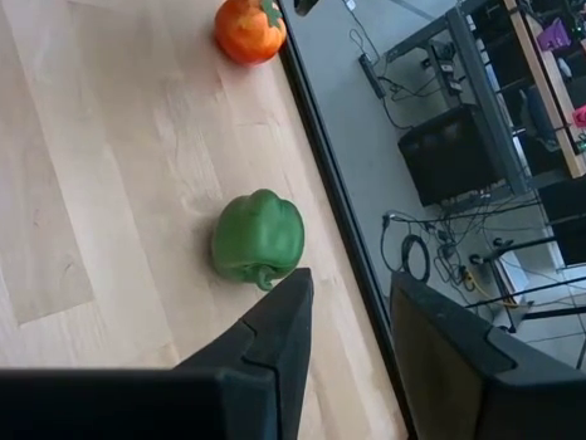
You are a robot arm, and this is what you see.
which direction does the green pepper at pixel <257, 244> need to go to line up with the gripper, right or left as seen in the picture?
Right.
To narrow the gap to the orange tomato-like fruit at pixel <248, 23>, which vertical direction should the gripper move in the picture?
Up.
is the green pepper down or up from the orange tomato-like fruit at pixel <248, 23> in the photo? one word answer
Down.
